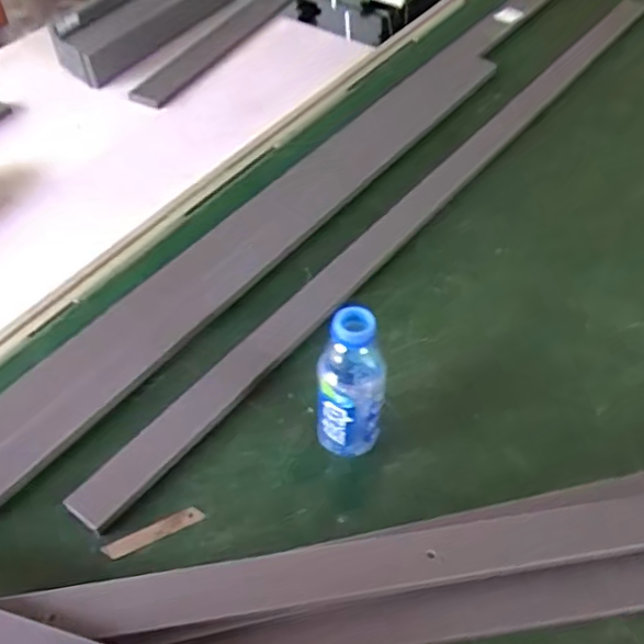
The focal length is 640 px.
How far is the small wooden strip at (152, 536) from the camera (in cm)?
67.9
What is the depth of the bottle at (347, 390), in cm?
67.7
